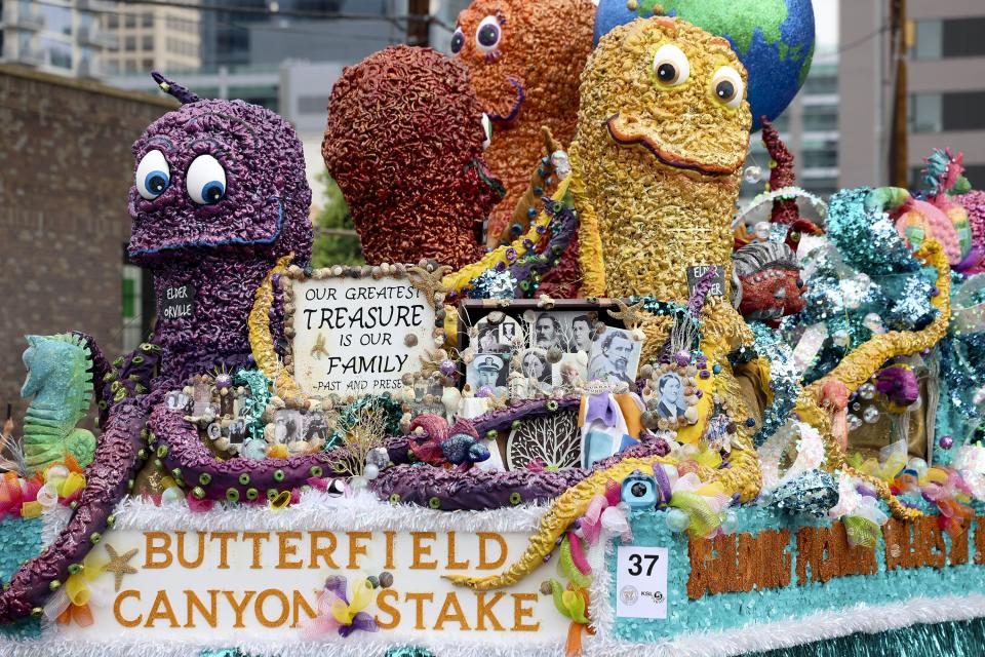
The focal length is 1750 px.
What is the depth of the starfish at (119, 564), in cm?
888.3
